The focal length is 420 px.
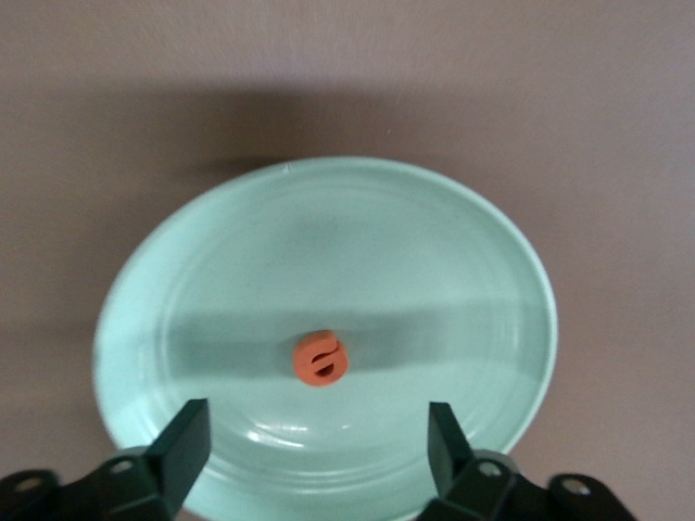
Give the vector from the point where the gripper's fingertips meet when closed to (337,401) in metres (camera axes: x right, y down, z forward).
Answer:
(0.004, 0.010, 0.048)

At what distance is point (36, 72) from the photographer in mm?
146

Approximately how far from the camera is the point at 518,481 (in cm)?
10.6

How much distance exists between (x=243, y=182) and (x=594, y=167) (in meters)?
0.151

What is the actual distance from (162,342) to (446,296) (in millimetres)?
128

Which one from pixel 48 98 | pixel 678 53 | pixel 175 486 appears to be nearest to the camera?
pixel 175 486

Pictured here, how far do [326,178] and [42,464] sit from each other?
8.14 inches

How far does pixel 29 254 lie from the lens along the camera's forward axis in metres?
0.170

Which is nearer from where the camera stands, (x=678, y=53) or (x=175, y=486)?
(x=175, y=486)

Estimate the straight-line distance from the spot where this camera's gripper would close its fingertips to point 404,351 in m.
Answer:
0.058

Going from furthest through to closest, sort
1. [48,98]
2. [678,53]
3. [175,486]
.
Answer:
1. [678,53]
2. [48,98]
3. [175,486]

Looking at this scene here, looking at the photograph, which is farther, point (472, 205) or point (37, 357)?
point (37, 357)

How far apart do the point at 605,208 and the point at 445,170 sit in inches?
3.18

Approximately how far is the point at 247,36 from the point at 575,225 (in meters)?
0.162

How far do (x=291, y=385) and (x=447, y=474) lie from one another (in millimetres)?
102

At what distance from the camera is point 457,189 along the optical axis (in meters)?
0.156

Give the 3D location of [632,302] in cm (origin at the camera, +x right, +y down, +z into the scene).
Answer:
(14.7, 2.1, 21.6)

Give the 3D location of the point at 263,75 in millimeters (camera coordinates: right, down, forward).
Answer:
(-32, -69, 155)

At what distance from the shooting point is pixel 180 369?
0.190m

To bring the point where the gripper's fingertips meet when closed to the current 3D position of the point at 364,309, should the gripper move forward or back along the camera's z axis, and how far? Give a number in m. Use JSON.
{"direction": "forward", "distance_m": 0.030}

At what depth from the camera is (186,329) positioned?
7.22 inches

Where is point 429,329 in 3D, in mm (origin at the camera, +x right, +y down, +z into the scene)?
(38, 32, 201)

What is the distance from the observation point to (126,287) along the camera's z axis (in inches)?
5.93

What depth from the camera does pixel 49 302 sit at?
179 millimetres

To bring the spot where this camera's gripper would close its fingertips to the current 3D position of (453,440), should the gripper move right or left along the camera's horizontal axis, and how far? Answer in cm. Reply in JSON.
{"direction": "right", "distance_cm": 4.1}

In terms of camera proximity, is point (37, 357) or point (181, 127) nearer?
point (181, 127)

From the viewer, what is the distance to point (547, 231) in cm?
19.4
